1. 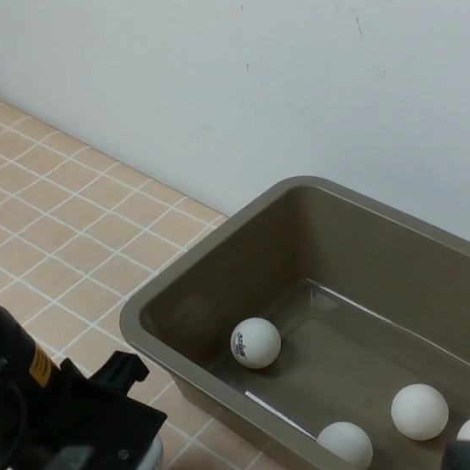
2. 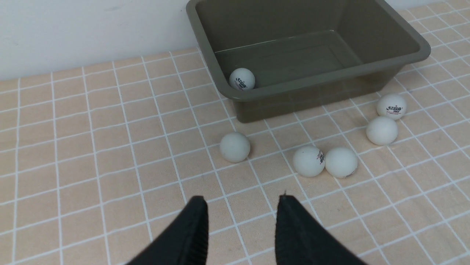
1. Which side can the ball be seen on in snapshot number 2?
right
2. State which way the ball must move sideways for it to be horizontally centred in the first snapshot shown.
left
